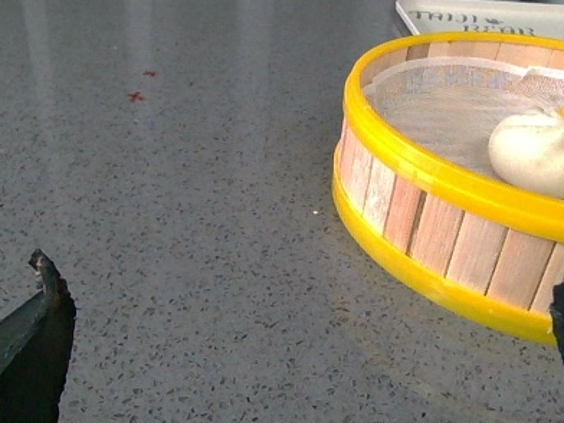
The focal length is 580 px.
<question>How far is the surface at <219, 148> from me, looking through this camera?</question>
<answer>about 0.368 metres</answer>
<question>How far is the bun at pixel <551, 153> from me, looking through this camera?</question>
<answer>about 0.283 metres</answer>
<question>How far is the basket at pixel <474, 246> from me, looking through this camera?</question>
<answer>about 0.243 metres</answer>
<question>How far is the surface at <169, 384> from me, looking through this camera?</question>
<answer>about 0.218 metres</answer>
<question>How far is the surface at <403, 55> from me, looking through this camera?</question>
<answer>about 0.370 metres</answer>
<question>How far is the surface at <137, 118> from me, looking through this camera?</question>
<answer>about 0.395 metres</answer>
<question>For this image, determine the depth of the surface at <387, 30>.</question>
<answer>about 0.609 metres</answer>
